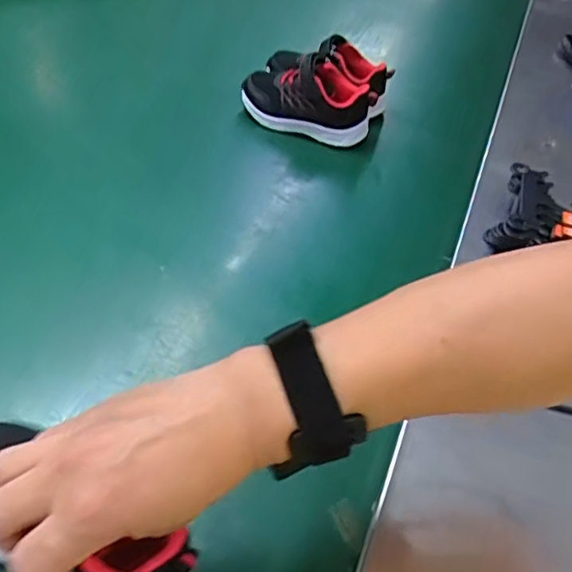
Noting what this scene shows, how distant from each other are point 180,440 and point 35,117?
52.5 centimetres

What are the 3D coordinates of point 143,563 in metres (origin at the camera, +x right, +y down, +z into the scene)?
(-0.069, 0.134, 0.285)

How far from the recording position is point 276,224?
56.0 cm

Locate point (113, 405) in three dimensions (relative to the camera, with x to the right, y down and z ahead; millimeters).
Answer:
(-80, 55, 274)

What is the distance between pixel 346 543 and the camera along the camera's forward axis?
351mm

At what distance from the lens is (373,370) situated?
10.08 inches

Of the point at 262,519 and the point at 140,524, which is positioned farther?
the point at 262,519

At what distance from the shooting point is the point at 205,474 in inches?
9.97

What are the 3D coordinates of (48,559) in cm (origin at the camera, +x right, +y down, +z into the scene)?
(-9.7, 11.2, 24.2)

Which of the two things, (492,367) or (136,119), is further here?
(136,119)

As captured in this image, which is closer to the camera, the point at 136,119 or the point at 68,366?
the point at 68,366

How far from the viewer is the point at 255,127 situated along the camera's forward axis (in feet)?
2.273

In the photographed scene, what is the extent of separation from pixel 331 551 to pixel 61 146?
47.1cm

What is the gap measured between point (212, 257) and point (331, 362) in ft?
0.922

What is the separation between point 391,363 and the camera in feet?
0.836

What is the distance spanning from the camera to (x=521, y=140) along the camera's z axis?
97.8 centimetres

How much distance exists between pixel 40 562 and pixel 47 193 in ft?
1.299

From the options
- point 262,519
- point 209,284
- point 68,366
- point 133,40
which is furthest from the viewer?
point 133,40

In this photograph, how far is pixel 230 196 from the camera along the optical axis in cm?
58.9

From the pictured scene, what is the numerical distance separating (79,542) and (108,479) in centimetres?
2.8

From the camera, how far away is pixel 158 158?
24.05 inches

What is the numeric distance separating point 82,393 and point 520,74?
73.8cm

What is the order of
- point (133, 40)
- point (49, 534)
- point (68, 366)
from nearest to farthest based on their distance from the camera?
1. point (49, 534)
2. point (68, 366)
3. point (133, 40)
